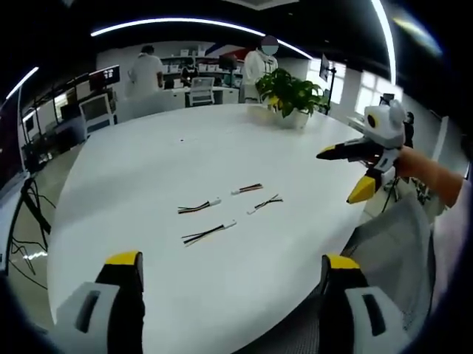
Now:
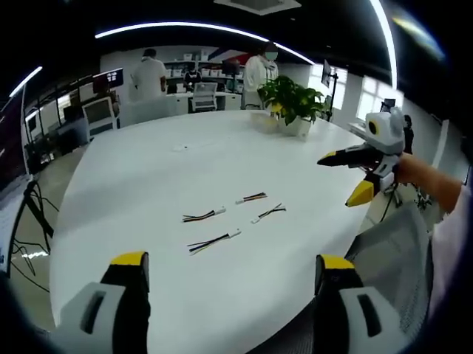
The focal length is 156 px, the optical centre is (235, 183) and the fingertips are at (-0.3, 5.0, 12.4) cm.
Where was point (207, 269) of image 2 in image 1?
[201, 261]
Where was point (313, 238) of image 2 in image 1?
[312, 232]
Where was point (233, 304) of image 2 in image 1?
[229, 297]
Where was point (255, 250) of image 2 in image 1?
[251, 241]
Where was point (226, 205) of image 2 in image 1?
[221, 196]
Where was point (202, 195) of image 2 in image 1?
[198, 187]
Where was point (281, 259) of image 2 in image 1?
[278, 251]
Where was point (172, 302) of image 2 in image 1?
[167, 296]
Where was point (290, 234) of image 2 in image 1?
[287, 226]
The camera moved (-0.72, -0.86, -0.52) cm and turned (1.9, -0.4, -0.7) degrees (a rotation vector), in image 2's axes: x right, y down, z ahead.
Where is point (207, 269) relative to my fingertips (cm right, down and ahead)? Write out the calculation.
Match in image 1: (201, 261)
Lens distortion: too large to triangulate
Depth by eye ≈ 21.9 cm
Right of the camera ≈ -4.5 cm
Down from the camera ≈ 13.8 cm
Offset = (right, down, depth) − fingertips = (-4.5, 13.8, 21.9) − (-0.3, 5.0, 12.4) = (-4.2, 8.8, 9.5) cm
Between the fingers? no
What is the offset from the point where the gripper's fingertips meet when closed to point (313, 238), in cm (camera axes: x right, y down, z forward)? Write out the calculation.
Match in image 1: (312, 232)
Lens distortion: too large to triangulate
Depth by eye ≈ 27.7 cm
Right of the camera ≈ 16.1 cm
Down from the camera ≈ 11.4 cm
Offset = (right, down, depth) − fingertips = (16.1, 11.4, 27.7) − (-0.3, 5.0, 12.4) = (16.4, 6.4, 15.3) cm
Between the fingers? no
